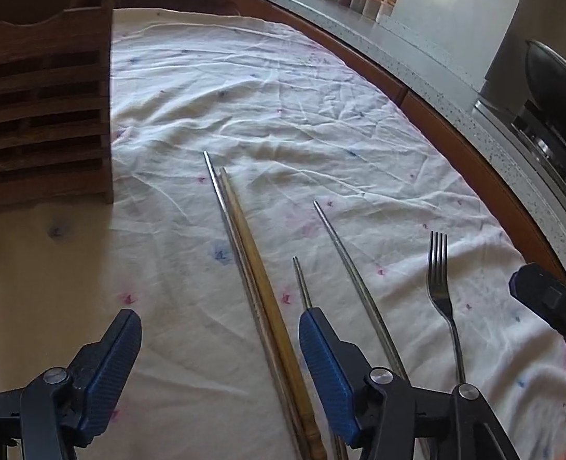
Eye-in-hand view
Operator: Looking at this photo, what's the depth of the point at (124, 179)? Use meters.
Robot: about 0.187 meters
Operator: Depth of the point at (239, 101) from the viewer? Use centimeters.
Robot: about 29.5 centimeters
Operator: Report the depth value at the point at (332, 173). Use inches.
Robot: about 10.3 inches
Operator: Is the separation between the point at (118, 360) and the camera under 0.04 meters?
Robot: no
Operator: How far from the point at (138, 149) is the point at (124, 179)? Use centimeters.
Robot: about 3.3 centimeters
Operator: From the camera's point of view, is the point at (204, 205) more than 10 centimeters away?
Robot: yes
